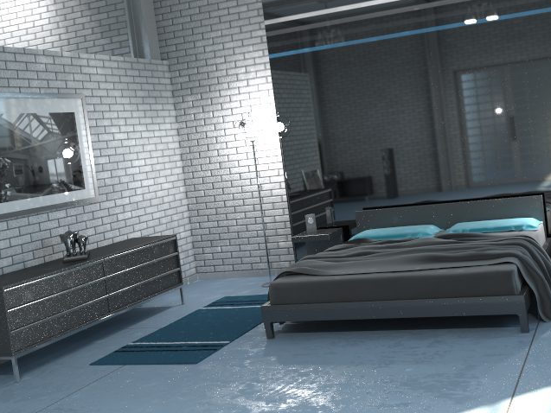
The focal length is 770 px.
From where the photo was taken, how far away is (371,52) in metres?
7.53

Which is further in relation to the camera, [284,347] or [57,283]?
[57,283]

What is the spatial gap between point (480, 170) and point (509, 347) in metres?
2.86

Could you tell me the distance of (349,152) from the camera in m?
7.76

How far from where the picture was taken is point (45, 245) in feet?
22.0

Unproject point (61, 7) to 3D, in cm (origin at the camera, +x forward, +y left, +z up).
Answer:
(917, 251, 235)

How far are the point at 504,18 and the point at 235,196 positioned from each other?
3433 millimetres

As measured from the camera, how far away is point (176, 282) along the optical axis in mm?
7496

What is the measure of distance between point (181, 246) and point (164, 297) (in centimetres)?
76

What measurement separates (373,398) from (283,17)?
15.7 ft

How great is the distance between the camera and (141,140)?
318 inches

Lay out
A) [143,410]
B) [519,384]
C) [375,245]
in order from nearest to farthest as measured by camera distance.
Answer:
1. [519,384]
2. [143,410]
3. [375,245]

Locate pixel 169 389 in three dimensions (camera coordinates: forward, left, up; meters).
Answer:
(4.88, 0.65, -1.14)

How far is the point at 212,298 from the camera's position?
764 centimetres

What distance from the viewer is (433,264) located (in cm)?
545

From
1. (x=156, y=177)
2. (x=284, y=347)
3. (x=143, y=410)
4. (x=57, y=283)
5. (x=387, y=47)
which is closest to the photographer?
(x=143, y=410)

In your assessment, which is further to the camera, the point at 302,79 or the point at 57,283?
the point at 302,79

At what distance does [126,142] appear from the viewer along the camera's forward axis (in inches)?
309

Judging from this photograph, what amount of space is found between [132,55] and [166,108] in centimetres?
68

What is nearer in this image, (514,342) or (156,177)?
(514,342)

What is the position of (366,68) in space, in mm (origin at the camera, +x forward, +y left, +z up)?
(7573, -906, 1378)

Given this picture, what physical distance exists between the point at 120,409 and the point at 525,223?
3.77 meters

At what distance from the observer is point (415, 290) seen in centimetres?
525
